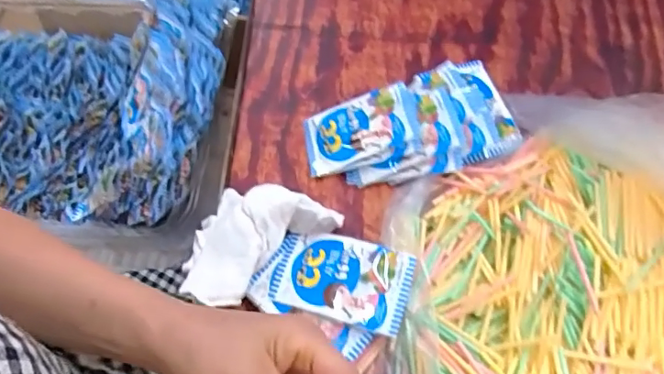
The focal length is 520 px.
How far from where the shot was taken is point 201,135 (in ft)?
1.87

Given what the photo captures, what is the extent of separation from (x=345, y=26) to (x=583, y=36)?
0.26m

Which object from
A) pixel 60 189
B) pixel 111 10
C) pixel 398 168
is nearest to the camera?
pixel 398 168

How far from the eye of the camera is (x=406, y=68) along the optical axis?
0.54 meters

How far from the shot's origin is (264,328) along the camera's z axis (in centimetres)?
29.8

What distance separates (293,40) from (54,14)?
0.38 m

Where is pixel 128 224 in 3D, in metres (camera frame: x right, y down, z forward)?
(-0.210, 0.038, 0.534)

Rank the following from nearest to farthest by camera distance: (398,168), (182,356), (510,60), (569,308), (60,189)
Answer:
(182,356)
(569,308)
(398,168)
(510,60)
(60,189)

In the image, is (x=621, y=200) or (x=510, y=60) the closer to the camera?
(x=621, y=200)

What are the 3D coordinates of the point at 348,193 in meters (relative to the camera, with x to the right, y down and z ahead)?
(0.015, 0.006, 0.471)

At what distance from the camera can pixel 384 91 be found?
477mm

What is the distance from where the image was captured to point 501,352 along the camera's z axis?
38.2cm

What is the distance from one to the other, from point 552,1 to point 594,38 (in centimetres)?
6.8

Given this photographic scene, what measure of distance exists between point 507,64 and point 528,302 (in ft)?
0.86

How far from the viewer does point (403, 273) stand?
1.356 ft

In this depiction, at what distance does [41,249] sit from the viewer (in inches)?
13.80

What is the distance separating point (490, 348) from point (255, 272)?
0.618ft

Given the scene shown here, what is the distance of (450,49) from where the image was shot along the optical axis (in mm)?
550

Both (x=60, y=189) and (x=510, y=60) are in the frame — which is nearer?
(x=510, y=60)

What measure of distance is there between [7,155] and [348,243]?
47.9 cm

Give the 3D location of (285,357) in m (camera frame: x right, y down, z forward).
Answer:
(-0.026, 0.097, 0.293)

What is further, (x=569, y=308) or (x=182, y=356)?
(x=569, y=308)

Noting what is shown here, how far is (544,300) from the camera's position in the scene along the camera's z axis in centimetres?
39.0
